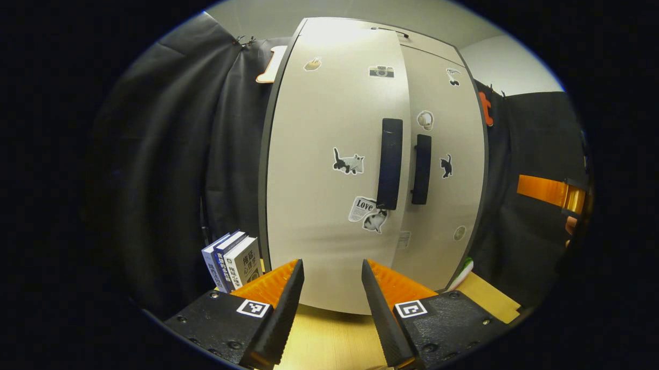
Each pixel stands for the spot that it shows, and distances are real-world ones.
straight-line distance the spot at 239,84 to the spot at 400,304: 908 millimeters
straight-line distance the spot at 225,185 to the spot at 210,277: 491 millimeters
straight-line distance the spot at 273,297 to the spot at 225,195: 679 millimeters
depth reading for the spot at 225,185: 617 millimeters
